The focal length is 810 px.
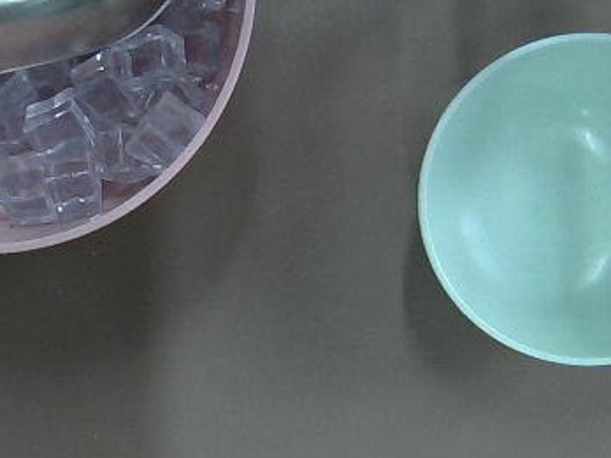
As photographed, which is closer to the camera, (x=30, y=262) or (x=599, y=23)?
(x=30, y=262)

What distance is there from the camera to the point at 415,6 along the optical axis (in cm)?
40.8

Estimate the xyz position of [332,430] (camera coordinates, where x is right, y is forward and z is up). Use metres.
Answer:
(0.013, 0.386, -0.097)

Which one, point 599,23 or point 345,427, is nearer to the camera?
point 345,427

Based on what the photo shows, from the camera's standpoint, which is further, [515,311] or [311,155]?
[311,155]

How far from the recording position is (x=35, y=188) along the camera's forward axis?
33.9cm

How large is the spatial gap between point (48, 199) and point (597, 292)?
25.2 cm

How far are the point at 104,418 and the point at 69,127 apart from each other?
0.141 m

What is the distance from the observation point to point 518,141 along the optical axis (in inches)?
15.59

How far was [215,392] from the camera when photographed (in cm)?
38.4

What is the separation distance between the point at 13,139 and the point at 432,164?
0.578ft

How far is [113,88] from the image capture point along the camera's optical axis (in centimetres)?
33.3

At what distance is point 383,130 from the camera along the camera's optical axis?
0.401 meters

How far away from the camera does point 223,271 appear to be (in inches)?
15.36

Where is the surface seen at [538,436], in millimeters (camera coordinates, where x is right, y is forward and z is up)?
(110, 392, -99)

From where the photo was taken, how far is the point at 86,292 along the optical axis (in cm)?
38.5

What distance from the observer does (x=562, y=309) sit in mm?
386

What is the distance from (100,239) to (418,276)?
154 millimetres

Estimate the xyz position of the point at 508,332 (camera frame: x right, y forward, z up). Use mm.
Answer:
(84, 347, -44)

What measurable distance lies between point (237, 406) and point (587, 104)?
0.694 ft

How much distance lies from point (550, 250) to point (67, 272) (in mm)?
230
